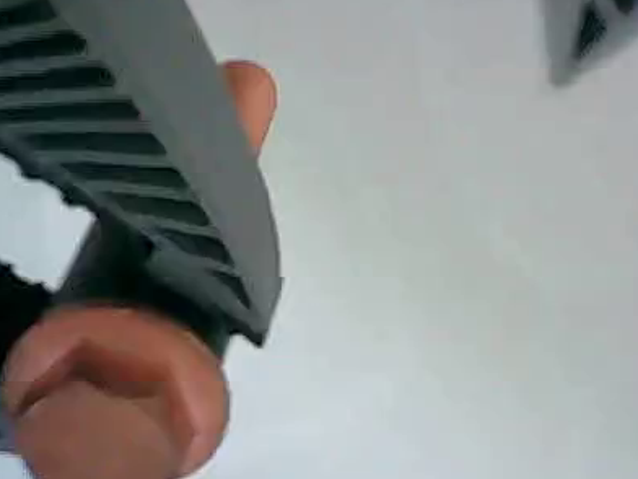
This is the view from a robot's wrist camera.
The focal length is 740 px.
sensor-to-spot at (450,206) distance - 248 mm
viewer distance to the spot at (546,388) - 252 mm
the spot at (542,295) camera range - 254 mm
